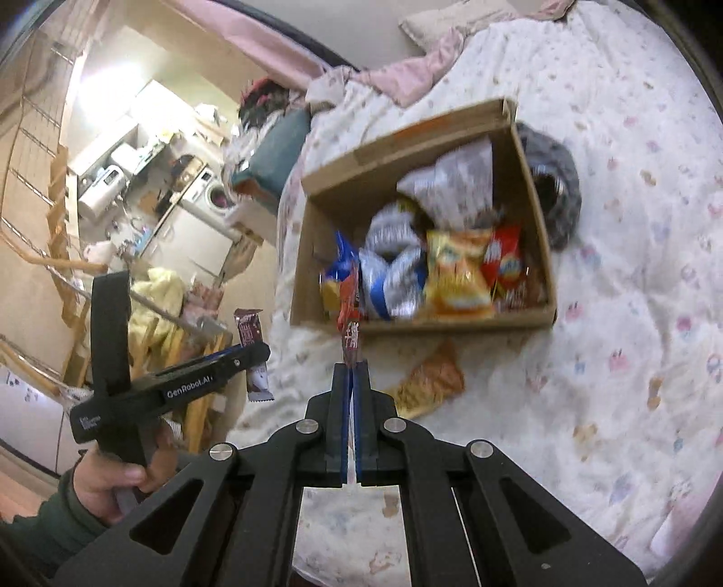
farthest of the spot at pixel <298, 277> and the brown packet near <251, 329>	spot at pixel <298, 277>
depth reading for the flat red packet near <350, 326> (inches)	6
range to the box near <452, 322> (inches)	8
